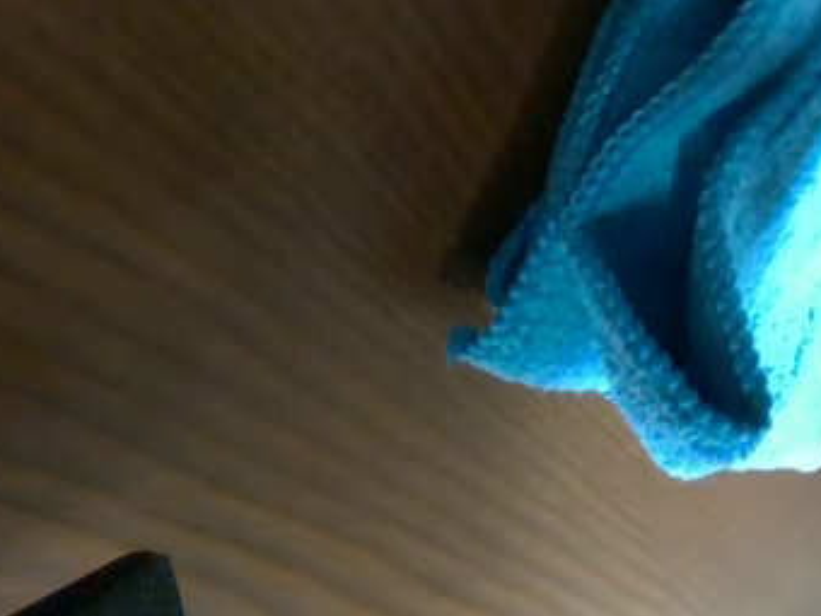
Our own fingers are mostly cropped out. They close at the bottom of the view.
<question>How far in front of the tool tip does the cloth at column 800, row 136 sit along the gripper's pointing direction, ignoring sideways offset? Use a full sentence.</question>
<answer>Ignoring sideways offset, the cloth at column 800, row 136 is ahead of the fingertips along the approach axis by 54 millimeters.</answer>
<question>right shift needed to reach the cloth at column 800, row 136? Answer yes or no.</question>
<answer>Yes.</answer>
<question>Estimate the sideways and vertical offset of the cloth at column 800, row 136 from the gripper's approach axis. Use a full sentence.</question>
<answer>The in-plane displacement from the gripper axis to the cloth at column 800, row 136 amounts to 44 millimeters right and 43 millimeters up.</answer>
